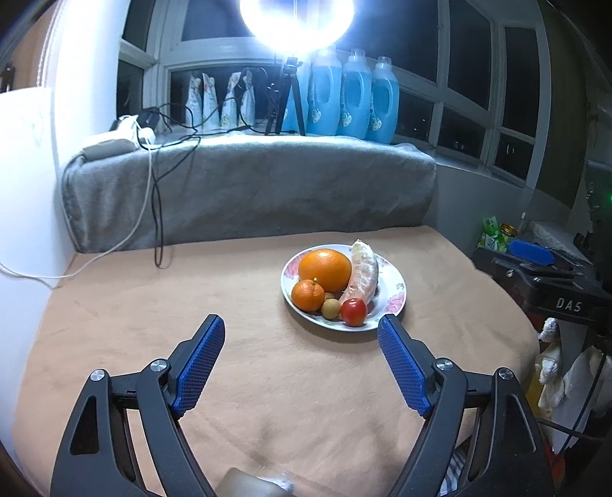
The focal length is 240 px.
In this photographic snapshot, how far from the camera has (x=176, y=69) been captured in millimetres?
716

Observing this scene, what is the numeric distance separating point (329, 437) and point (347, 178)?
16.54 inches

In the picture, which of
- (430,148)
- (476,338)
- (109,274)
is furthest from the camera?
(430,148)

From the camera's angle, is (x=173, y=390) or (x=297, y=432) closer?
(x=173, y=390)

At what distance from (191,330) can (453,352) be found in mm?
346

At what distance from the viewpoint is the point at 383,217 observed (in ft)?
1.677

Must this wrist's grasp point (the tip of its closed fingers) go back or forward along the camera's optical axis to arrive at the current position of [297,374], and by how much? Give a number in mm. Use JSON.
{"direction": "forward", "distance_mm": 99}

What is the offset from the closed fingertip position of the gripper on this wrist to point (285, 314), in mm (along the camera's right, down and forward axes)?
(-22, 46, 175)

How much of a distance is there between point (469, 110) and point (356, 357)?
1844 millimetres

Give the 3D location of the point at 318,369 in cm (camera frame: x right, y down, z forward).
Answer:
(1.8, 12.7, 23.5)

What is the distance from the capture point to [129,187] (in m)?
0.328

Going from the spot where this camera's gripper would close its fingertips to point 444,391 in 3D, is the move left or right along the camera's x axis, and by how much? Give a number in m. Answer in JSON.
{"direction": "right", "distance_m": 0.048}

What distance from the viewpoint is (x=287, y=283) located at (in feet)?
1.060

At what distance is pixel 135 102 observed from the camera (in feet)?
2.192

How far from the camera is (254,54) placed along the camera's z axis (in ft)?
2.528

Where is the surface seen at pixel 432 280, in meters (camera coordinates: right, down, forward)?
(0.234, 0.048, 0.372)

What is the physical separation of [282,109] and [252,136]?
15.8 centimetres

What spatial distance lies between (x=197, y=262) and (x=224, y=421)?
10.72 inches

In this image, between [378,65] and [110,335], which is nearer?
[110,335]

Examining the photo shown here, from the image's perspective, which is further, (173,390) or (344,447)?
(344,447)

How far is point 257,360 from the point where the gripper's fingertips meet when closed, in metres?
0.149

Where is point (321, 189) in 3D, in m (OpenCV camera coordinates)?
(0.037, -0.124, 0.437)

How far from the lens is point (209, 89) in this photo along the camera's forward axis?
639mm

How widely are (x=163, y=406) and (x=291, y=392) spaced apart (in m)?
0.186

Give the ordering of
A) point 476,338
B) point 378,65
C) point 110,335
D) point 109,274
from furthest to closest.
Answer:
point 378,65 > point 109,274 > point 476,338 > point 110,335

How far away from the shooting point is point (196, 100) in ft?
2.104

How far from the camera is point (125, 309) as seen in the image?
270mm
